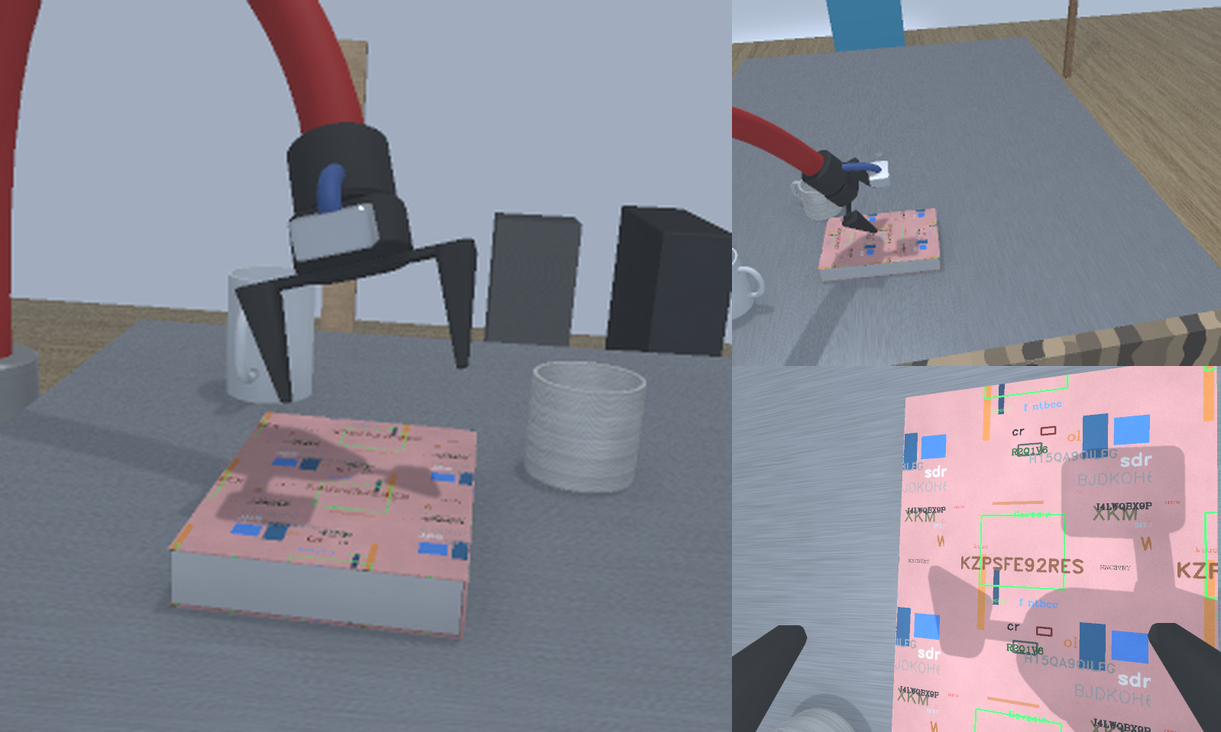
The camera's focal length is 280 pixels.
What is the distance between the surface at (x=1008, y=419) and the book near (x=1055, y=551), measured point to point?
=> About 77 millimetres.
How far is the surface at (x=1132, y=452) from the surface at (x=1163, y=728)?
=> Around 129 millimetres.
Checking: how far is the book near (x=1055, y=551) from my camera right now?
=> Depth: 141 millimetres.
Say the depth of the surface at (x=1008, y=419).
=> About 151 millimetres.
Could you check if the surface at (x=756, y=716) is closer to the camera than 30 millimetres?
=> No.
Tell me if the surface at (x=1131, y=408) is nearer to the camera than 200 millimetres.
=> Yes.
